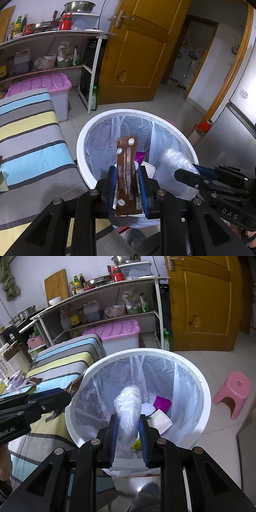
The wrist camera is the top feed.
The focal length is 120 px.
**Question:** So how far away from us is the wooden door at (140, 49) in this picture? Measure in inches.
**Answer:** That's 39.8 inches.

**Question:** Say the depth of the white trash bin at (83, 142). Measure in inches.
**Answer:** It's about 7.4 inches away.

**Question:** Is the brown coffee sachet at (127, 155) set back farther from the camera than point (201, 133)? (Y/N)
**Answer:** N

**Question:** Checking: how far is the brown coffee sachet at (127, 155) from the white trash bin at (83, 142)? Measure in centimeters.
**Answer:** I get 9.3 centimeters.

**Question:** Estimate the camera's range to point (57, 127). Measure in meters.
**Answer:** It's 0.208 meters away.

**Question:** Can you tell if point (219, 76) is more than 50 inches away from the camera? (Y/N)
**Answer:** Y

